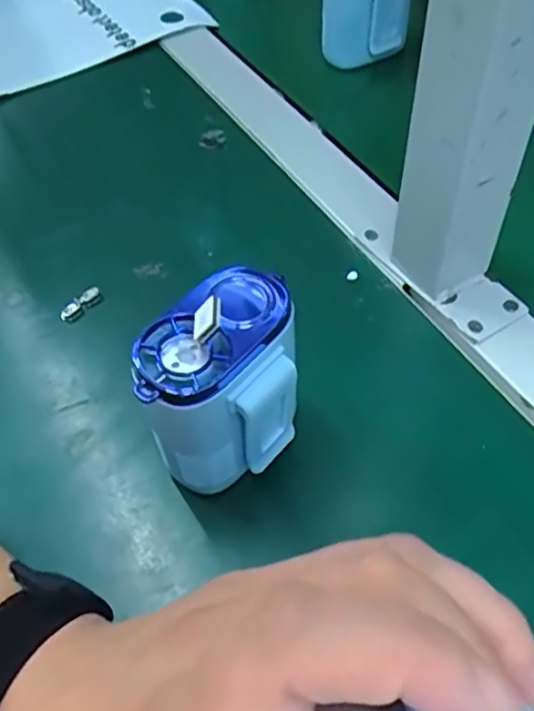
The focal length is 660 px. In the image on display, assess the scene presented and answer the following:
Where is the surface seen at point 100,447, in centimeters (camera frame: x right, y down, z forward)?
(-7.8, 4.3, 30.8)

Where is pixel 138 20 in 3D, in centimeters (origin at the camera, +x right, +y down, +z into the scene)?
(-13.1, -34.0, 67.1)

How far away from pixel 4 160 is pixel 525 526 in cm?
39.1

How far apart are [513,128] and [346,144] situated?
289mm

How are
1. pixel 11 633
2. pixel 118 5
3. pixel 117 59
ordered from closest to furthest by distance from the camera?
pixel 11 633
pixel 117 59
pixel 118 5

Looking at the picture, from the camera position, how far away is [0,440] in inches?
12.54

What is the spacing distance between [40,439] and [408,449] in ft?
0.568

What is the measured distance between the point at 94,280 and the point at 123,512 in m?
0.138

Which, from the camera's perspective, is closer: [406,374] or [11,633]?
[11,633]

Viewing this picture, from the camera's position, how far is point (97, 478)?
0.298m

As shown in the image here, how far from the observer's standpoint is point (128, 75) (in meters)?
0.497

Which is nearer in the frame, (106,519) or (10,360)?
(106,519)

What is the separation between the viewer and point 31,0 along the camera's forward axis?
606 mm

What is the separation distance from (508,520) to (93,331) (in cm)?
22.4

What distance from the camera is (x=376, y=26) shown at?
47.0 cm

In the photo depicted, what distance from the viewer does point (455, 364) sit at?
1.060 ft

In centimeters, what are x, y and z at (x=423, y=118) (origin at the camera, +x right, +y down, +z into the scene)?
(6.8, -10.3, 28.6)

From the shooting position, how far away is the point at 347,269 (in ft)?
1.214

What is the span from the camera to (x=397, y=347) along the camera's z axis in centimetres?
33.2

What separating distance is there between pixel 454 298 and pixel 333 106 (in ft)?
0.819

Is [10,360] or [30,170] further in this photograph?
[30,170]

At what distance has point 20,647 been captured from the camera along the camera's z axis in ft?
0.584

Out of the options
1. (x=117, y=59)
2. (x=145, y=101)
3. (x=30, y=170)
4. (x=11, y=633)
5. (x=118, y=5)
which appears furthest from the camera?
(x=118, y=5)
